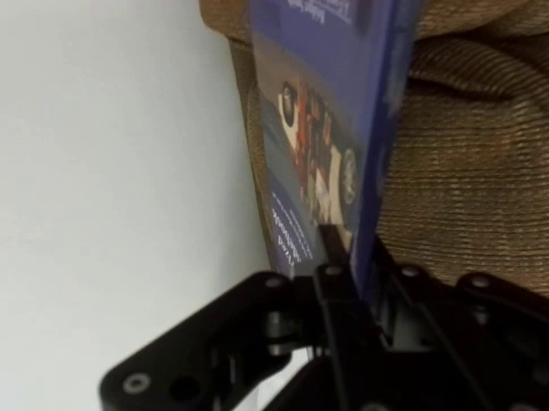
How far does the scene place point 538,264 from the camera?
22.8 cm

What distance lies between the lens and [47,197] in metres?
0.34

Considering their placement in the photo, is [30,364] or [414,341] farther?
[30,364]

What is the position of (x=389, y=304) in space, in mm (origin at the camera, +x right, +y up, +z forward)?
(34, -30, 127)

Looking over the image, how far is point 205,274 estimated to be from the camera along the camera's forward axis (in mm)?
429

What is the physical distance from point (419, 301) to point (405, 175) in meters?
0.14

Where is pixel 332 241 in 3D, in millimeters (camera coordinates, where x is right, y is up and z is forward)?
(21, -13, 150)

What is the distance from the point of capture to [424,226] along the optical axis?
0.24m

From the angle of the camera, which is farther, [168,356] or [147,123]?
[147,123]

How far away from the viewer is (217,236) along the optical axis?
41.6 cm

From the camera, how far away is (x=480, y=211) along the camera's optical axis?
0.23 metres

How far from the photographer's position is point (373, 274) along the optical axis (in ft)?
0.46

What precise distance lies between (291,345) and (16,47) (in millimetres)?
288

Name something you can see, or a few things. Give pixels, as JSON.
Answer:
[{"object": "book", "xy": [318, 143]}]

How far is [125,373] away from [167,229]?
315 millimetres

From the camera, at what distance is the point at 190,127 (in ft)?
1.19

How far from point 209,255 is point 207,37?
0.20 m

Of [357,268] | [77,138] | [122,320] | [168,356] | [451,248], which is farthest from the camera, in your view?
[122,320]
